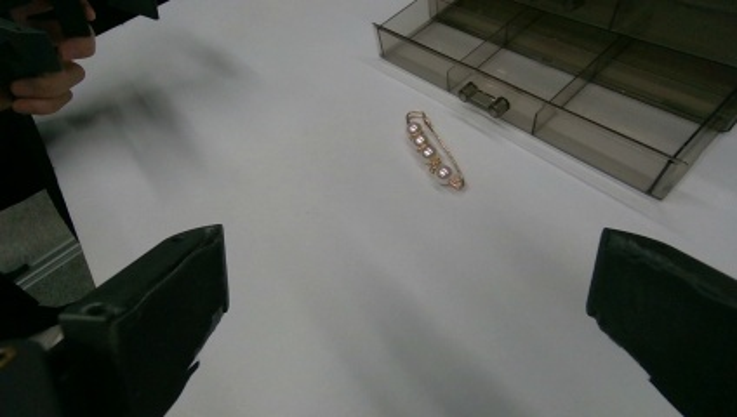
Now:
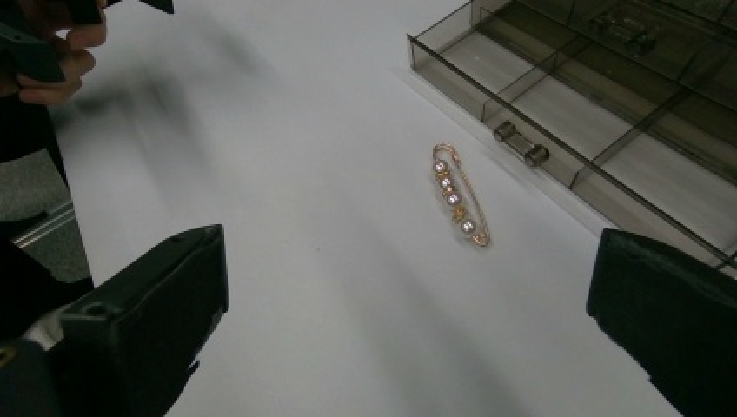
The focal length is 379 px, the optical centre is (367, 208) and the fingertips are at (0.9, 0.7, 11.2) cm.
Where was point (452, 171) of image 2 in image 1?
[425, 132]
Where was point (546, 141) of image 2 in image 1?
[506, 91]
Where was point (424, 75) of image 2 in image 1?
[393, 61]
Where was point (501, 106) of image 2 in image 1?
[463, 71]
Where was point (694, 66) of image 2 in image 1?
[622, 13]
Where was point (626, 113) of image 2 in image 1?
[573, 69]
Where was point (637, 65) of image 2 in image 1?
[574, 21]
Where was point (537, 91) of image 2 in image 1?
[495, 60]
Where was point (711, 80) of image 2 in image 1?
[645, 30]
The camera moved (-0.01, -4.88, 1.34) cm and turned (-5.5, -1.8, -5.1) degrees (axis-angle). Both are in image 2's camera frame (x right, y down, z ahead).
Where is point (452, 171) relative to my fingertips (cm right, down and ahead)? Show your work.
Same point in image 1: (425, 132)
Lens distortion: small
Without the rotation = (425, 132) rotated by (5.5, 1.8, 5.1) degrees = (447, 99)
Shift in y = 99 - 171 = -72 px
Pixels from centre = 99 - 208 = -109 px
Depth = (focal length · move down - pixels from centre · move ahead) / shift = (379 · (-4.88) - (-109) · 1.34) / (-72) = (-1849.52 - (-146.06)) / (-72) = -1703.46 / (-72) = 23.7 cm
Right of the camera = (x - centre x) · depth / focal length = (452 - 367) · 23.7 / 379 = 5.3 cm
Down from the camera = (y - centre y) · depth / focal length = (171 - 208) · 23.7 / 379 = -2.3 cm
Offset = (right, down, depth) - fingertips = (5.3, -2.3, 23.7) - (0.9, 0.7, 11.2) = (4.4, -3.0, 12.5) cm
Would closing now pinch that exact spot? no
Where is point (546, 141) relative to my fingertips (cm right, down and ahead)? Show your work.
Same point in image 1: (506, 91)
Lens distortion: small
Without the rotation = (506, 91) rotated by (5.5, 1.8, 5.1) degrees = (537, 62)
Shift in y = 62 - 141 = -79 px
Pixels from centre = 62 - 208 = -146 px
Depth = (focal length · move down - pixels from centre · move ahead) / shift = (379 · (-4.88) - (-146) · 1.34) / (-79) = (-1849.52 - (-195.64)) / (-79) = -1653.88 / (-79) = 20.9 cm
Right of the camera = (x - centre x) · depth / focal length = (546 - 367) · 20.9 / 379 = 9.9 cm
Down from the camera = (y - centre y) · depth / focal length = (141 - 208) · 20.9 / 379 = -3.7 cm
Offset = (right, down, depth) - fingertips = (9.9, -3.7, 20.9) - (0.9, 0.7, 11.2) = (9.0, -4.4, 9.7) cm
Would closing now pinch that exact spot? no
